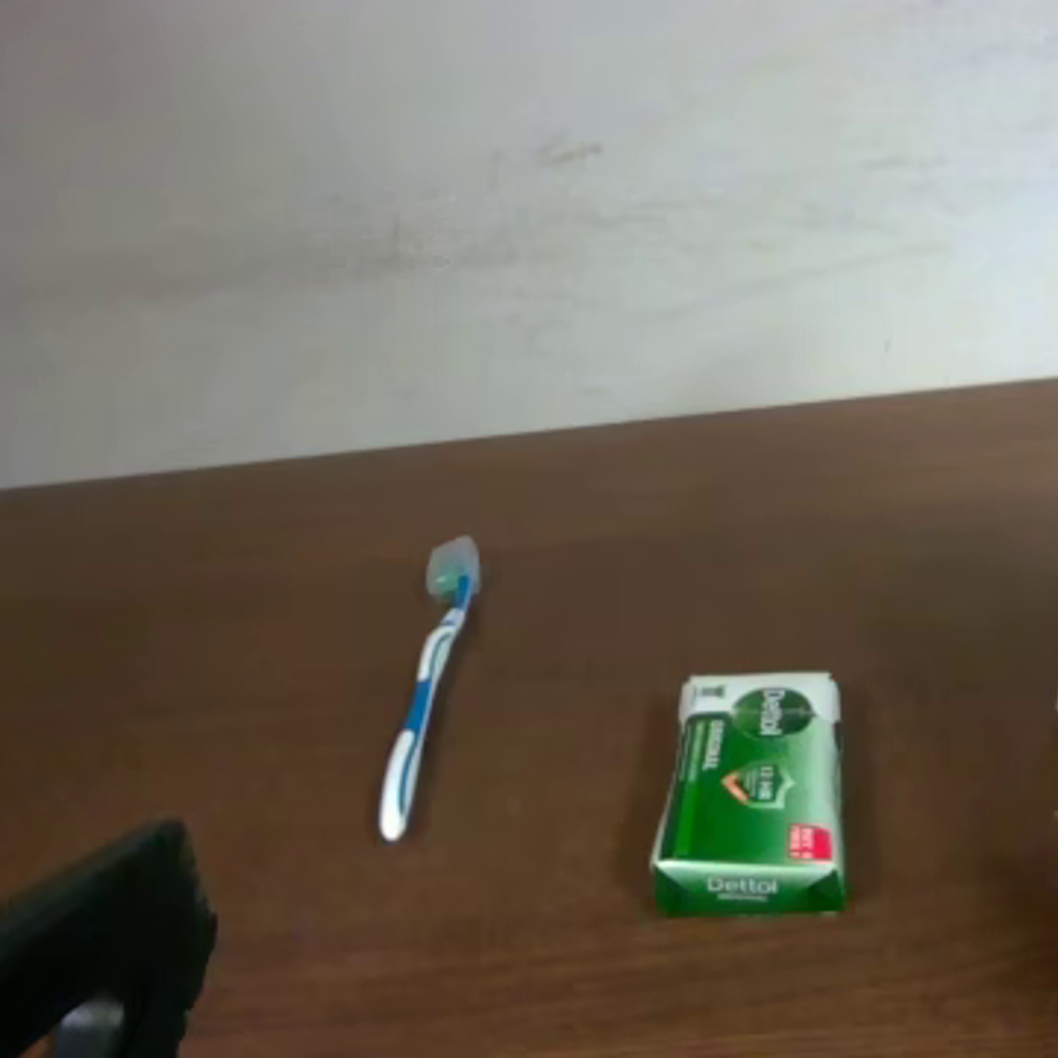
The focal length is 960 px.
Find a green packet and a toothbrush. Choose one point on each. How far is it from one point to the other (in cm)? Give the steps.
Green packet: pixel (747, 841), depth ≈ 28.1 cm
Toothbrush: pixel (454, 574), depth ≈ 46.2 cm
Gap across the image ≈ 14.6 cm
Depth gap = 46.2 - 28.1 = 18.1 cm
Total distance = √(gap across the image² + depth gap²) = √(14.6² + 18.1²) = 23.3 cm
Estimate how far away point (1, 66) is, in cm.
51.6
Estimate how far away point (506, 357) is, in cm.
60.4
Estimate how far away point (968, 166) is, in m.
0.553
